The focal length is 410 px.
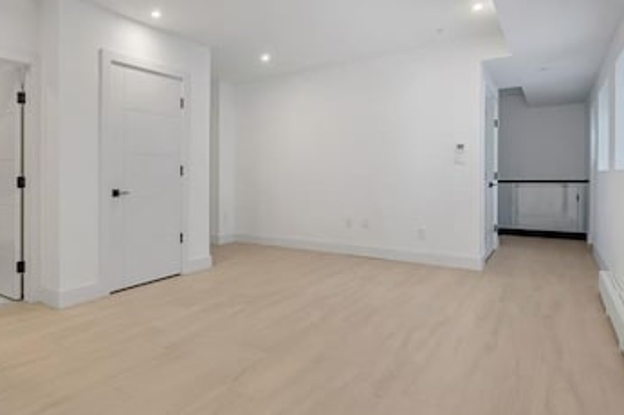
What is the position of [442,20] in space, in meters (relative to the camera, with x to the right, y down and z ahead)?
(1.23, -1.88, 4.27)

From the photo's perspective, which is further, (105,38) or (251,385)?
(105,38)

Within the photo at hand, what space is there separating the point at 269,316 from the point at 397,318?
96 centimetres

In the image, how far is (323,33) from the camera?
4.45 meters

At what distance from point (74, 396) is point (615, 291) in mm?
3790

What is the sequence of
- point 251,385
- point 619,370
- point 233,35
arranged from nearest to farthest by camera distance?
point 251,385 < point 619,370 < point 233,35

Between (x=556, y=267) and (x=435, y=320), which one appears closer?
(x=435, y=320)

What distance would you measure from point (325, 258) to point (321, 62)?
2682 mm

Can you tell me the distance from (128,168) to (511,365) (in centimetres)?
333

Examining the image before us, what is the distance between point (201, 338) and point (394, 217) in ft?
11.2

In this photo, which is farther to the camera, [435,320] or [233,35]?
[233,35]

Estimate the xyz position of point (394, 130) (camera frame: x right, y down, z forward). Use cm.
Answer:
(96, -101, 547)

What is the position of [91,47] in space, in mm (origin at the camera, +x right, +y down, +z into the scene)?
(-1996, -1434, 3256)

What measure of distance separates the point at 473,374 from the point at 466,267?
9.19 feet

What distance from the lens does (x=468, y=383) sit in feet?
7.74

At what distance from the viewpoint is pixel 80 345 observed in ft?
7.97

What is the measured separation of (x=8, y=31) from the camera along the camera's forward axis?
285cm

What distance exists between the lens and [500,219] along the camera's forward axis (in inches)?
325

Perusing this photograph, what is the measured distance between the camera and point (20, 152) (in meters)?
3.18

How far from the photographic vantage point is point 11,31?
9.46 ft

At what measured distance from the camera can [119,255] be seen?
363 centimetres

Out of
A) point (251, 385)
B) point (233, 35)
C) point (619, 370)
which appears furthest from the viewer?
point (233, 35)

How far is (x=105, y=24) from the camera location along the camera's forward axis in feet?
11.0
